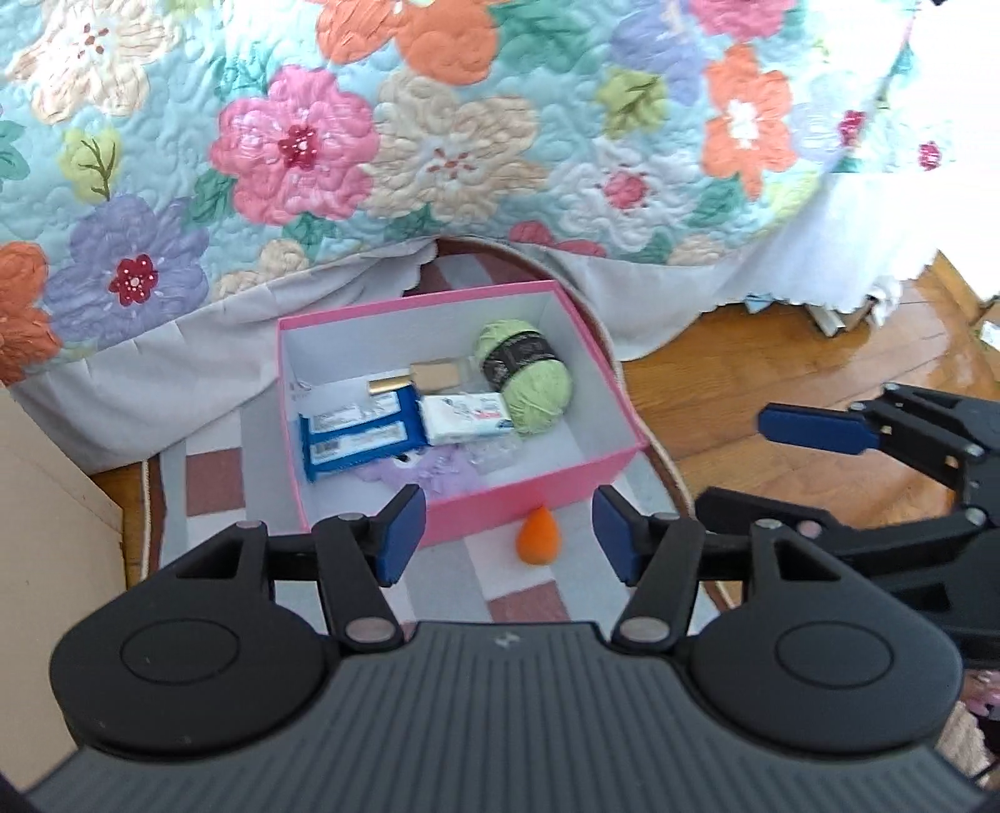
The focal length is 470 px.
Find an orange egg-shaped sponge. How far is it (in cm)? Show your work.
Position in the image: (539, 540)
Opposite edges: (517, 535), (560, 535)
Apparent span = 560 − 517 = 43 px
Real span ≈ 3.8 cm
Depth = focal length × real span ÷ apparent span = 470 × 3.8 ÷ 43 = 41.5 cm
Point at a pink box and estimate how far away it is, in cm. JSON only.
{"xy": [342, 348], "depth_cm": 45.4}
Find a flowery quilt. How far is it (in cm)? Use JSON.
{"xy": [189, 154], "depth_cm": 28.5}
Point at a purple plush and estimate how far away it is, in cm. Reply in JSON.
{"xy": [442, 469], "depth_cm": 41.9}
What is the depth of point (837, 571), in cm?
6.7
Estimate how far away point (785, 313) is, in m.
0.780
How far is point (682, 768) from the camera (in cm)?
3.6
